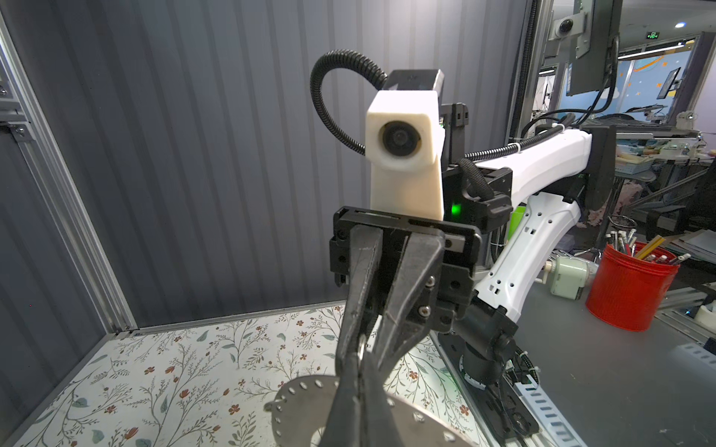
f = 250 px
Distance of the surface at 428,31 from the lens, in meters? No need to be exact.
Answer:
0.53 meters.
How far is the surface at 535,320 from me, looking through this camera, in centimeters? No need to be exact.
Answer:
57 centimeters.
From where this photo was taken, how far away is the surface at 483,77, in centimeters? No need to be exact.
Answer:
59 centimeters.
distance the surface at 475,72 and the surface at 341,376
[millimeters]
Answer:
679 millimeters.
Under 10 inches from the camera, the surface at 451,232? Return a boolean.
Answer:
True
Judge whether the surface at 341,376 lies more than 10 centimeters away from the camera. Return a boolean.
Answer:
False
